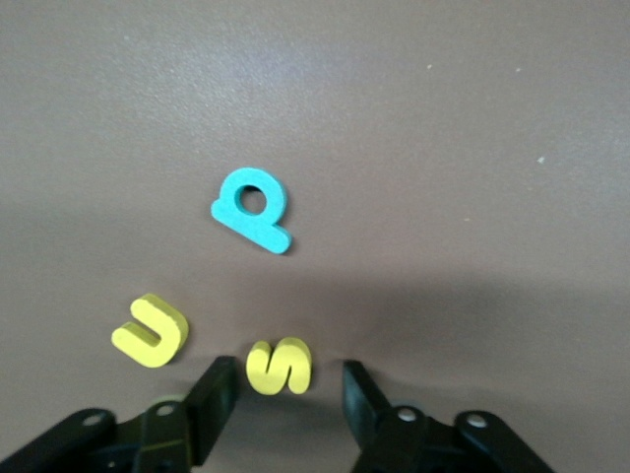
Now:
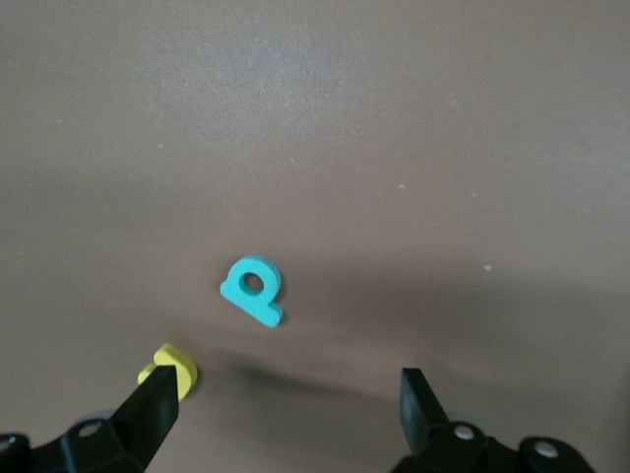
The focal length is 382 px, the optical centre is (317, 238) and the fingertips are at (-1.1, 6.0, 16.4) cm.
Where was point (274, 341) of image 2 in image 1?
[282, 275]
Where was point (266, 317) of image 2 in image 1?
[271, 242]
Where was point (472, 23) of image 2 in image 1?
out of view
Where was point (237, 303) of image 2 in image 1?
[234, 225]
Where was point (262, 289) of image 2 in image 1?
[265, 205]
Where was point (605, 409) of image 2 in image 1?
out of view
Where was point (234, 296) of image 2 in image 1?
[230, 217]
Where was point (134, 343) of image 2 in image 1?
[107, 295]
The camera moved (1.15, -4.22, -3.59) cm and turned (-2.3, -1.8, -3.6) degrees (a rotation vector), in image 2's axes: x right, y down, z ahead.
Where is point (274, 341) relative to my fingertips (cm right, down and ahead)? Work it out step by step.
Same point in image 1: (282, 275)
Lens distortion: small
With the camera's turn undone = (282, 275) rotated by (2.3, 1.8, 3.6) degrees = (292, 258)
Disparity in y = 258 − 341 = -83 px
Pixels from centre = 258 − 238 = 20 px
Depth = (focal length × move down − pixels from centre × move ahead) / disparity = (382 × (-4.22) − 20 × (-3.59)) / (-83) = (-1612.04 − (-71.8)) / (-83) = -1540.24 / (-83) = 18.6 cm
Right of the camera = (x − centre x) × depth / focal length = (274 − 317) × 18.6 / 382 = -2.1 cm
Down from the camera = (y − centre y) × depth / focal length = (341 − 238) × 18.6 / 382 = 5.0 cm
From the fingertips = (right, down, depth) − fingertips = (-2.1, 5.0, 18.6) − (-1.1, 6.0, 16.4) = (-1.0, -1.0, 2.2) cm
If I closed now, would that point be between the fingertips? no
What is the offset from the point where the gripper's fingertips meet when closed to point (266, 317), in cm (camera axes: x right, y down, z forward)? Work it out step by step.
Same point in image 1: (271, 242)
Lens distortion: small
With the camera's turn undone = (271, 242) rotated by (2.3, 1.8, 3.6) degrees = (283, 224)
Disparity in y = 224 − 317 = -93 px
Pixels from centre = 224 − 238 = -14 px
Depth = (focal length × move down − pixels from centre × move ahead) / disparity = (382 × (-4.22) − (-14) × (-3.59)) / (-93) = (-1612.04 − 50.26) / (-93) = -1662.3 / (-93) = 17.9 cm
Right of the camera = (x − centre x) × depth / focal length = (266 − 317) × 17.9 / 382 = -2.4 cm
Down from the camera = (y − centre y) × depth / focal length = (317 − 238) × 17.9 / 382 = 3.7 cm
From the fingertips = (right, down, depth) − fingertips = (-2.4, 3.7, 17.9) − (-1.1, 6.0, 16.4) = (-1.3, -2.3, 1.5) cm
If I closed now, would that point be between the fingertips? no
